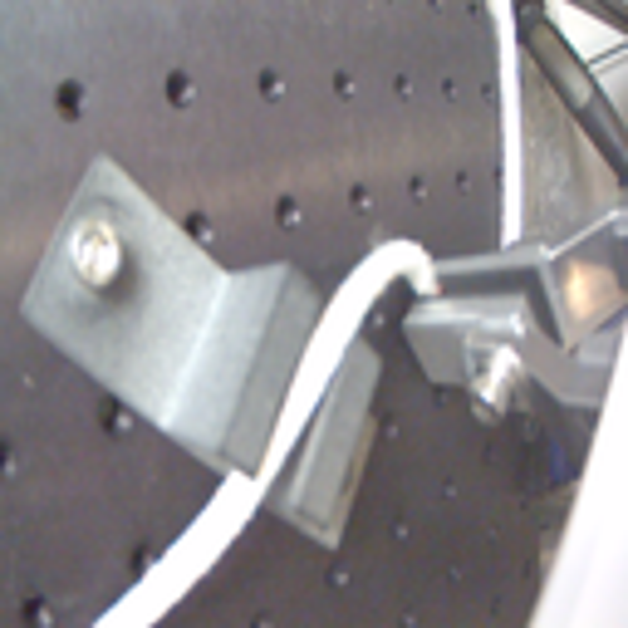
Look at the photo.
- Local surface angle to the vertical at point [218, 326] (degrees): 0 deg
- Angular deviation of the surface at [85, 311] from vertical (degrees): 88 deg
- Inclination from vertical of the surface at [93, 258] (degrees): 65 deg
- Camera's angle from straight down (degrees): 37 deg
